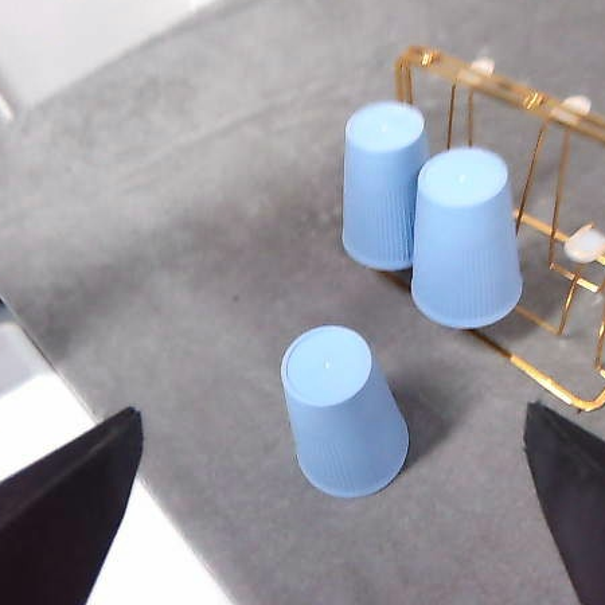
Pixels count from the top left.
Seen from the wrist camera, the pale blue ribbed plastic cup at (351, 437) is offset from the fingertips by 1.0 centimetres to the right.
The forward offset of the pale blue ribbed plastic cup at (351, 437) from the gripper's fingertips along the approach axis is 20.3 centimetres.
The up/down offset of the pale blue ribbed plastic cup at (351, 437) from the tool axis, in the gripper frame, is 14.9 centimetres down.
